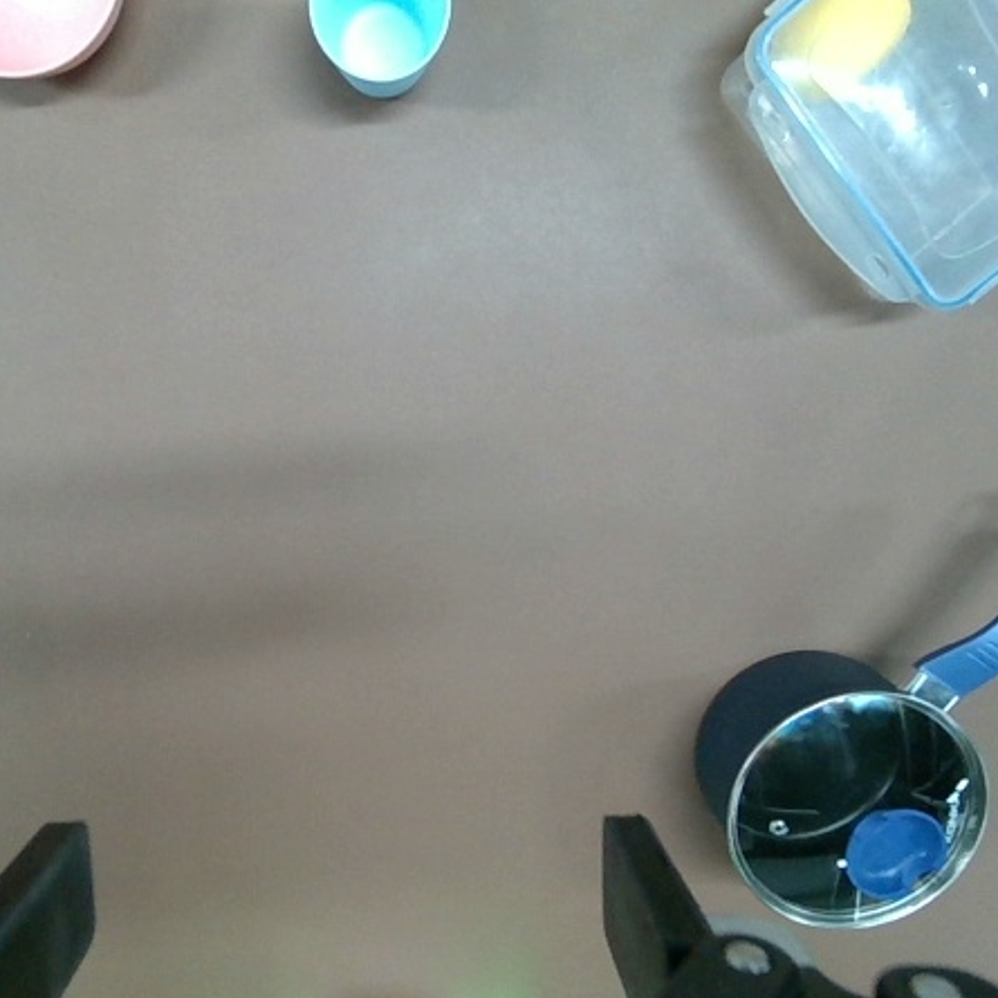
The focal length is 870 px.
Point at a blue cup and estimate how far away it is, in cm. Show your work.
Pixel: (382, 21)
Edges: (315, 34), (445, 34)
Apparent size = 445 - 315 = 130 px
Real size: about 7.6 cm
Depth = focal length * real size / apparent size = 870 * 7.6 / 130 = 50.9 cm
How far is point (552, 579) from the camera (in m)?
0.61
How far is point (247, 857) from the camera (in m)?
0.66
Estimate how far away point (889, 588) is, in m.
0.62
